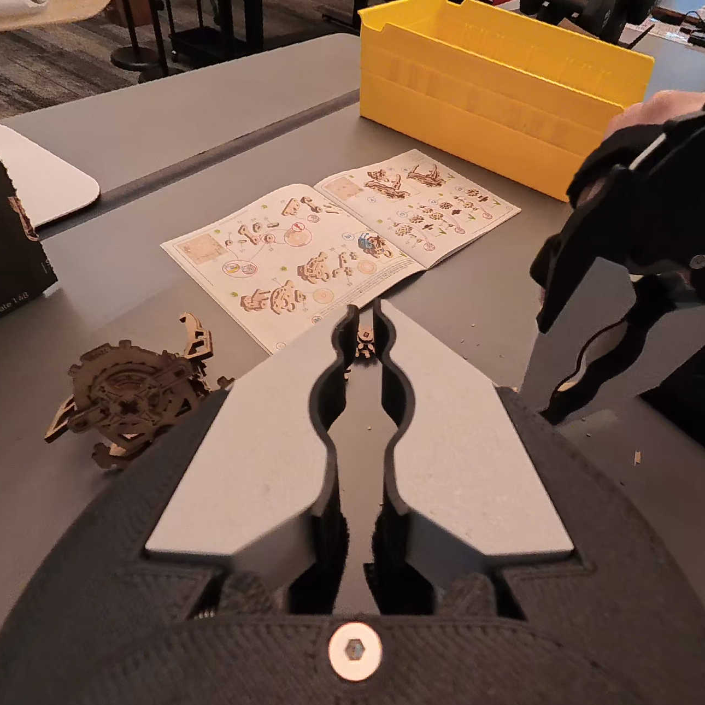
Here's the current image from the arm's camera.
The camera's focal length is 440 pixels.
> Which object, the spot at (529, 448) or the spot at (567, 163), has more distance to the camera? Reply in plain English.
For the spot at (529, 448) versus the spot at (567, 163), the deeper object is the spot at (567, 163).
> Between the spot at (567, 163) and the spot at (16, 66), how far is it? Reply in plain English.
Measured point to point, the spot at (16, 66) and the spot at (567, 163) are 2.599 metres apart.
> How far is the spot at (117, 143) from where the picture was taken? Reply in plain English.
The depth of the spot at (117, 143) is 0.415 metres.
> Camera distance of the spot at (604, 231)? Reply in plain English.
Seen from the camera, the spot at (604, 231) lies at a depth of 0.169 metres.
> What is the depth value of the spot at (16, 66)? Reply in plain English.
The depth of the spot at (16, 66) is 2.023 metres.
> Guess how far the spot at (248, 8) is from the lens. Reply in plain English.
From where the picture was taken, the spot at (248, 8) is about 2.172 metres away.
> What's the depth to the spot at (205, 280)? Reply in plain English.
The spot at (205, 280) lies at roughly 0.316 metres from the camera.
